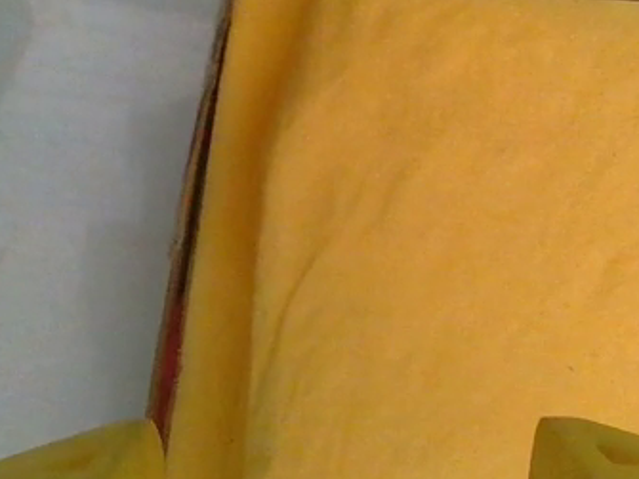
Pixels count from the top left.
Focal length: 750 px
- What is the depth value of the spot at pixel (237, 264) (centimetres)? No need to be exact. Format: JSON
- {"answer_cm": 15}
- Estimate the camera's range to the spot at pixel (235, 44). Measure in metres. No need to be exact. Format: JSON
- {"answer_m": 0.14}
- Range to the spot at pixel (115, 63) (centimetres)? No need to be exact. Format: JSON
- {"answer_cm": 17}
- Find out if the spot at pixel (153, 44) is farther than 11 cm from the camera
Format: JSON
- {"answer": true}
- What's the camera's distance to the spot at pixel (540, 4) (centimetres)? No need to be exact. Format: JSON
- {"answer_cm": 14}
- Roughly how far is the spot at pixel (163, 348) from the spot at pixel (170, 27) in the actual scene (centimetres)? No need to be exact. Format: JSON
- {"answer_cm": 7}
